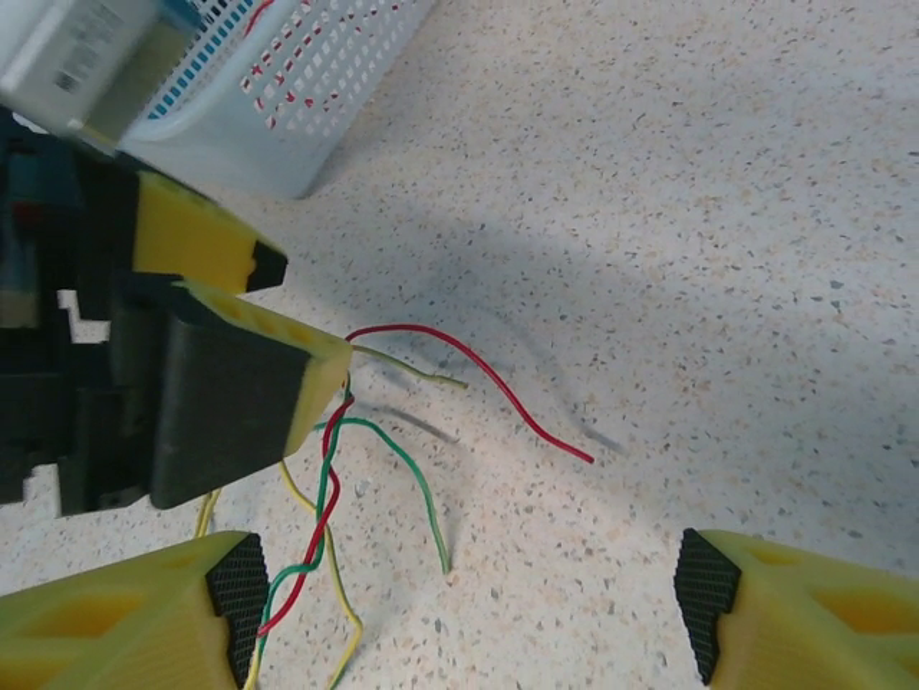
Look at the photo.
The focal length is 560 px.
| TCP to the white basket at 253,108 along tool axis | 27.5 cm |
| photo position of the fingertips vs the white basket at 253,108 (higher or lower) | lower |
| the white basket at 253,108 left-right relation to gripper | left |
